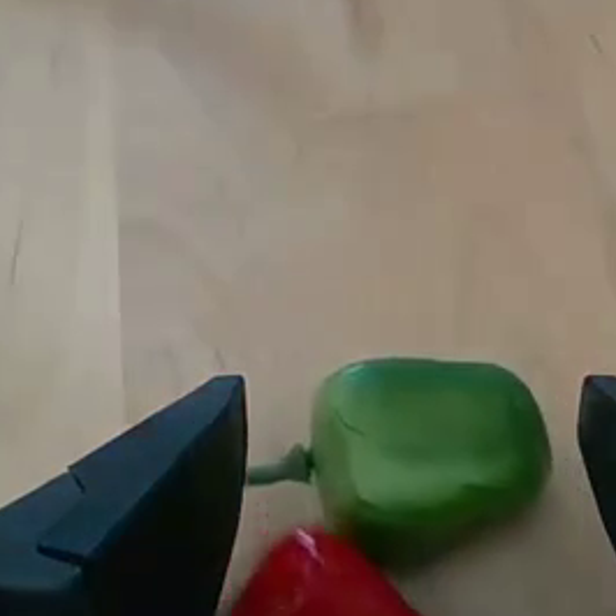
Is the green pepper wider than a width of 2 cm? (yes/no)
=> yes
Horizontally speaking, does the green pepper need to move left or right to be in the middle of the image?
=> left
